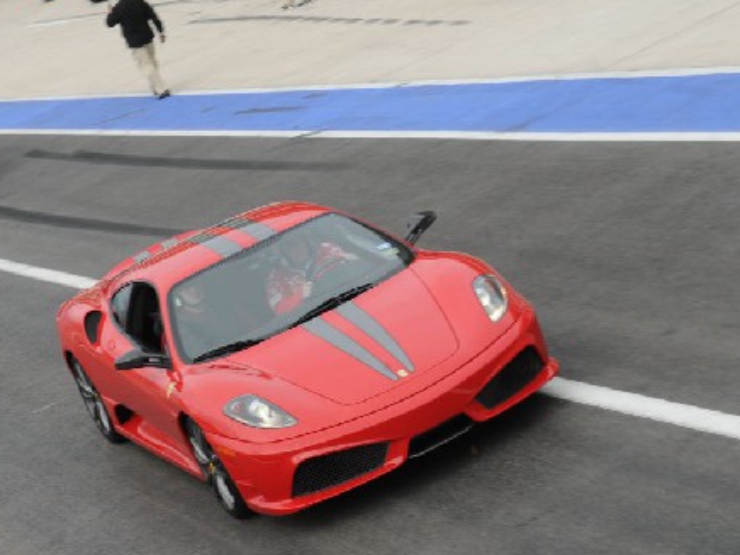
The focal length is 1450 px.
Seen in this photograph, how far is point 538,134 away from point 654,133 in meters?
1.53

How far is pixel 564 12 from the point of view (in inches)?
801

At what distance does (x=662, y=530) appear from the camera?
6.33 m

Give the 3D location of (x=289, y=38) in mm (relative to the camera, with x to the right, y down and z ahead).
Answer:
(-1393, -4136, 25197)

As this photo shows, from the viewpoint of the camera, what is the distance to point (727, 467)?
6782 millimetres

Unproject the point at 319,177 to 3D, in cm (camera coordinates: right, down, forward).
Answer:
(-55, -109, 1590)

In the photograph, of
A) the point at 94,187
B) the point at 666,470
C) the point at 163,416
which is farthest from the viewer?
the point at 94,187

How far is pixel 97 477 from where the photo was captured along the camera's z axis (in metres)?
9.20

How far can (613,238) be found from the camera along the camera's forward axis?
433 inches

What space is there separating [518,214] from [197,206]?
16.9ft

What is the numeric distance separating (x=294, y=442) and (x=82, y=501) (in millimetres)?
2215

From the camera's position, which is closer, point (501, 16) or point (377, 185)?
point (377, 185)

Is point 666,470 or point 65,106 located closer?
point 666,470

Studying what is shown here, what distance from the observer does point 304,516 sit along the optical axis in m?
7.67

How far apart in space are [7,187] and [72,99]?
19.9 ft

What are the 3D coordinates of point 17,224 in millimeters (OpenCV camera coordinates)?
(-4422, -660, 18303)

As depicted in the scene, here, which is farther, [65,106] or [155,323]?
[65,106]

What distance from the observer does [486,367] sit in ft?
24.3

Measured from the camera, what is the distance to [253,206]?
15.6m

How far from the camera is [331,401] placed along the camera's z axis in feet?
23.9

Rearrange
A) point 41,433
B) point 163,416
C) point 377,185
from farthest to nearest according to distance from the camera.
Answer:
point 377,185 → point 41,433 → point 163,416

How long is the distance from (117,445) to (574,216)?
4.26 meters

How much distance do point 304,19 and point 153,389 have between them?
1864 centimetres
